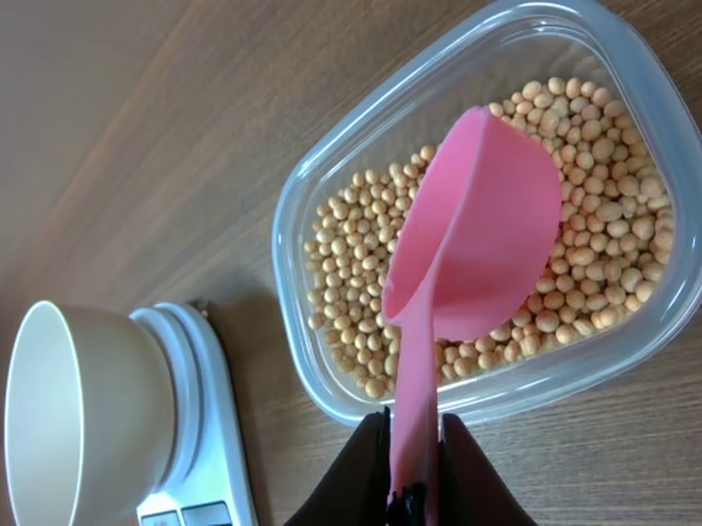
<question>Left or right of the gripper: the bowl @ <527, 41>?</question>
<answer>right</answer>
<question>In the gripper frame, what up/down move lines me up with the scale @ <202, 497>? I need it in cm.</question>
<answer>22.0 cm down</answer>
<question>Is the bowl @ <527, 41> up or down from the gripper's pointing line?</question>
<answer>up</answer>
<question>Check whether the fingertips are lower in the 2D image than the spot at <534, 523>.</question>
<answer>no</answer>
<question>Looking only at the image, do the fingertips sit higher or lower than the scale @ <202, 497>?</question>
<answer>higher</answer>
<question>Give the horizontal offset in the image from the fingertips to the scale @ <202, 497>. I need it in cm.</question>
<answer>15.1 cm to the left</answer>
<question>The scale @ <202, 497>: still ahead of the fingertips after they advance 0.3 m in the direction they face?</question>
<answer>no</answer>
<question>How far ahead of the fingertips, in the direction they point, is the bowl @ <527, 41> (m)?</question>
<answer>0.094 m</answer>
